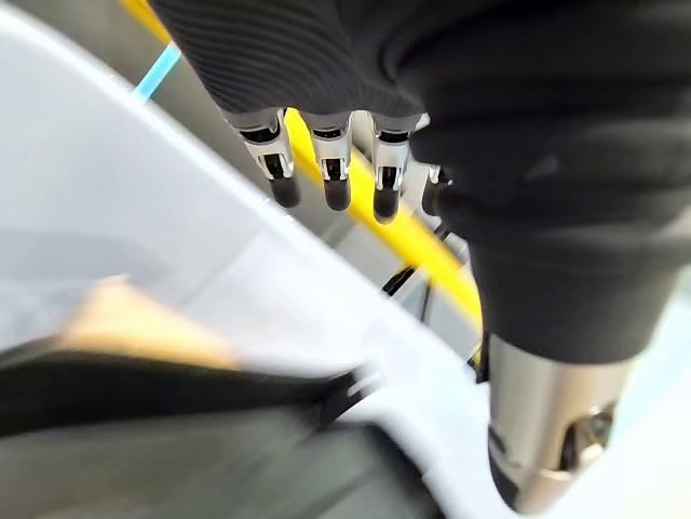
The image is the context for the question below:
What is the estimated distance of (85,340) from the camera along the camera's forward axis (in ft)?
0.50

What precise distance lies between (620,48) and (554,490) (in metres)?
0.08

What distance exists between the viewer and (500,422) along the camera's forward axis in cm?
7.5

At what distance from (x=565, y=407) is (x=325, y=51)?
82 millimetres

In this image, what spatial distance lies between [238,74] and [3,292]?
0.26 meters

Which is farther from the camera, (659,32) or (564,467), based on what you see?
(564,467)

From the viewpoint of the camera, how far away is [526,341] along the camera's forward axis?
0.06m

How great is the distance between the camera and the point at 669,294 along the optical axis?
2.18 inches

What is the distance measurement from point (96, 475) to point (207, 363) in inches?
2.36

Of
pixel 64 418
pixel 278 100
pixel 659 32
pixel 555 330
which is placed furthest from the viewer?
pixel 64 418

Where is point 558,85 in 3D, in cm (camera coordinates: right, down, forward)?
(2.6, -2.4, 4.3)

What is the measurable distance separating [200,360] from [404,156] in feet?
0.45

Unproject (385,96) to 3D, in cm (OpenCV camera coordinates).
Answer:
(0.8, -4.3, 8.0)

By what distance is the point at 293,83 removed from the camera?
0.259 ft

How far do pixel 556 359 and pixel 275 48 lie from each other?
80 mm

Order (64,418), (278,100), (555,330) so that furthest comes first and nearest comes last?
1. (64,418)
2. (278,100)
3. (555,330)

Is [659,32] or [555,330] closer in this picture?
[659,32]

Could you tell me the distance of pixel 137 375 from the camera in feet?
0.46

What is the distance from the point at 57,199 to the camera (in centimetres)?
24.5

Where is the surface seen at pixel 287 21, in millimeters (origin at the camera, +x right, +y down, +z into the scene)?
(-12, -46, 61)

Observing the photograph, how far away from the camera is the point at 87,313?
173mm

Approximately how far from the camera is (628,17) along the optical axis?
3.7 cm

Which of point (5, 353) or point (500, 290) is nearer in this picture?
point (500, 290)
